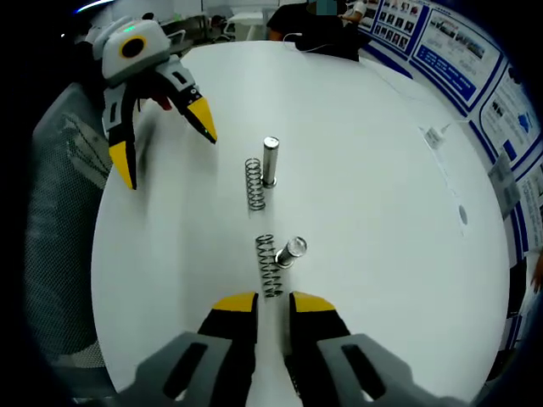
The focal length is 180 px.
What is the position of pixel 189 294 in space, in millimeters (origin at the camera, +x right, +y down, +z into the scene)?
(-73, 73, 131)

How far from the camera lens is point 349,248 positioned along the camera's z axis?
159 mm

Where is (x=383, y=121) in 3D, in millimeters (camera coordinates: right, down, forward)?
(198, -161, 254)

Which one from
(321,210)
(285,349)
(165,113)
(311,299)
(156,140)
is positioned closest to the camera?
(311,299)

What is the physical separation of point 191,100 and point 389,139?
0.288 m

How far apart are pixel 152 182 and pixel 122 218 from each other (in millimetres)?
56

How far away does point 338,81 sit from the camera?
0.298m

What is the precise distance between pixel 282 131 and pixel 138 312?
0.860 ft

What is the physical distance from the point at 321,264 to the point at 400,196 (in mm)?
145

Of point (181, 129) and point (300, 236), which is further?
point (181, 129)

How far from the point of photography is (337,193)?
18.1cm

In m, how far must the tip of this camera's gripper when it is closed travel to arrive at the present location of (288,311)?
0.026

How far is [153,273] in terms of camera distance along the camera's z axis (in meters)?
0.133

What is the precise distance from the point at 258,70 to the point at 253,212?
31.5 centimetres

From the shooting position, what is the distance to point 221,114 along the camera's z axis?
0.218 meters

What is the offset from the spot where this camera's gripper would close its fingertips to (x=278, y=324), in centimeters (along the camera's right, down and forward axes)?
(0.0, 3.4, 0.2)

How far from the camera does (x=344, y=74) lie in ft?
1.076

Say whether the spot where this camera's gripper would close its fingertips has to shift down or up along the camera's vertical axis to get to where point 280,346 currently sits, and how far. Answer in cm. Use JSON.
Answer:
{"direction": "down", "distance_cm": 5.3}

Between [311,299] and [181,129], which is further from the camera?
[181,129]

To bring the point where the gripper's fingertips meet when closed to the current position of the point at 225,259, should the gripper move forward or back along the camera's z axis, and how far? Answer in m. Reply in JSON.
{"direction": "forward", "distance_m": 0.021}

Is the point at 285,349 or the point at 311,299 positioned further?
the point at 285,349

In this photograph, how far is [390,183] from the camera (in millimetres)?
196

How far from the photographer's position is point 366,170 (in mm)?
199

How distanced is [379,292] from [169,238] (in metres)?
0.211

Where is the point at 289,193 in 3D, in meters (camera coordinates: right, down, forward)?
(0.015, -0.016, 0.176)

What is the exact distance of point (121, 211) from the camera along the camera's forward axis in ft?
0.500

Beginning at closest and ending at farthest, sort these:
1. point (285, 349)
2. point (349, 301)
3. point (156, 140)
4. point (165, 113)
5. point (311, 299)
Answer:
point (311, 299)
point (285, 349)
point (349, 301)
point (156, 140)
point (165, 113)
